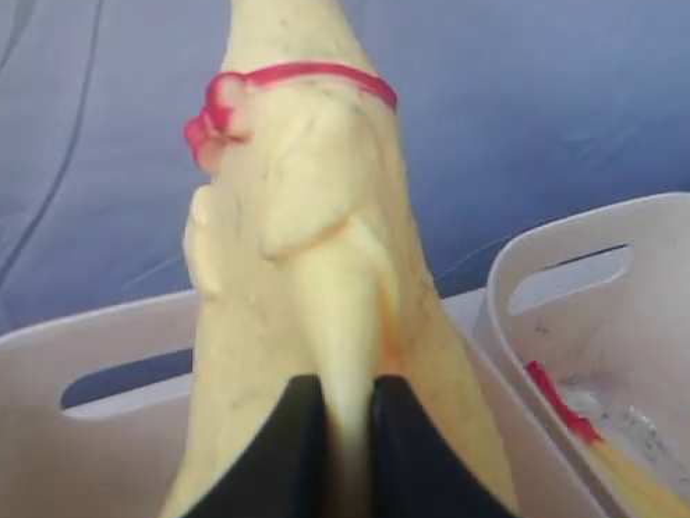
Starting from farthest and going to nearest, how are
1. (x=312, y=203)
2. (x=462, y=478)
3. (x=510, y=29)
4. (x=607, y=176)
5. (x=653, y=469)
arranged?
(x=607, y=176) > (x=510, y=29) > (x=653, y=469) > (x=312, y=203) > (x=462, y=478)

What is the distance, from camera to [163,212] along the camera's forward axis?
1.502ft

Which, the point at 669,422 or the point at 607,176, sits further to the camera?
the point at 607,176

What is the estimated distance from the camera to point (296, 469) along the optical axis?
8.3 cm

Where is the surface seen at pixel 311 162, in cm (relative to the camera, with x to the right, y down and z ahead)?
(-0.6, -1.7, 11.6)

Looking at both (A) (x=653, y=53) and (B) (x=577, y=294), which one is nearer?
(B) (x=577, y=294)

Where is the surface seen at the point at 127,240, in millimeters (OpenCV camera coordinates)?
(-147, -13, 464)

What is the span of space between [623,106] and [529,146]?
0.09 m

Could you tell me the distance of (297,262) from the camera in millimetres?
116

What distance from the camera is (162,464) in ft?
0.86

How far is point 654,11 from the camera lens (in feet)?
1.67

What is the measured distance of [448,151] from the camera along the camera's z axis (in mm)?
527

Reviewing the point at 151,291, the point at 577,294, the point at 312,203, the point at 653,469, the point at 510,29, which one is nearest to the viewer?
the point at 312,203

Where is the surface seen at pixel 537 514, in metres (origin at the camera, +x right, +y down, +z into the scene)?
(0.056, 0.075, 0.204)

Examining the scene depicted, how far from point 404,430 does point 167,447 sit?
183mm

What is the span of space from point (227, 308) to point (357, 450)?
48 mm

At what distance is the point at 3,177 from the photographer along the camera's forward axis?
39.5 centimetres

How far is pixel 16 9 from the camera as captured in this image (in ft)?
1.09

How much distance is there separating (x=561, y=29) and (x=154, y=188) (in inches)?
11.92

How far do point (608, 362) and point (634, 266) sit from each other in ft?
0.23

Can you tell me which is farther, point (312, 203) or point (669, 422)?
point (669, 422)

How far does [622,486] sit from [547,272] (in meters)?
0.10

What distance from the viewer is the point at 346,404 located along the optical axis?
4.08 inches
